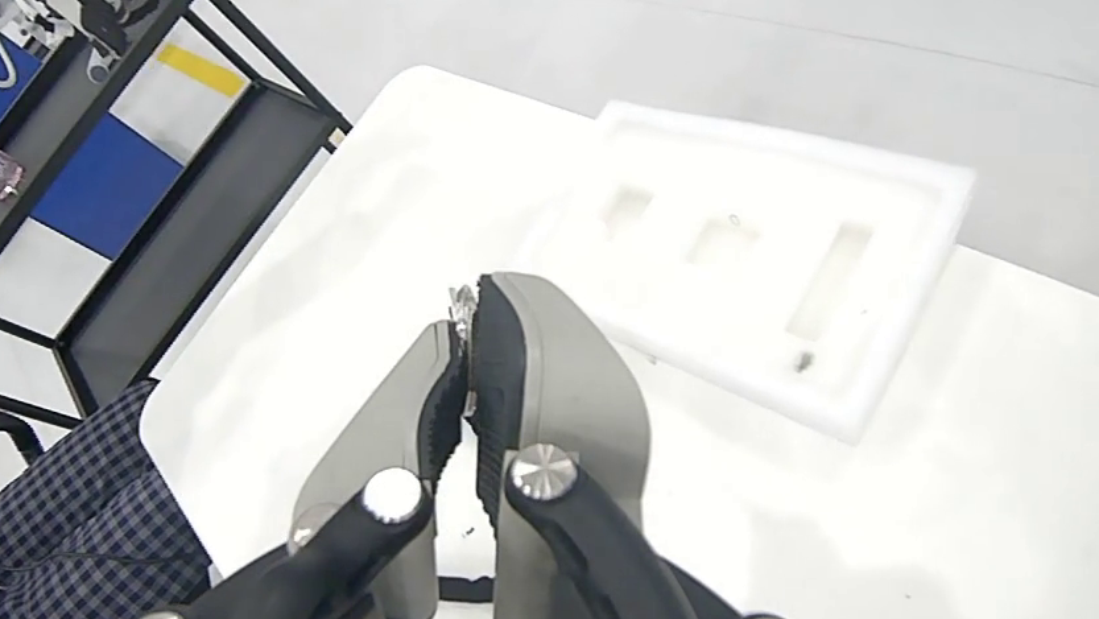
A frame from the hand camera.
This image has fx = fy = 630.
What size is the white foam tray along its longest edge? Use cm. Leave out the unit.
29.9
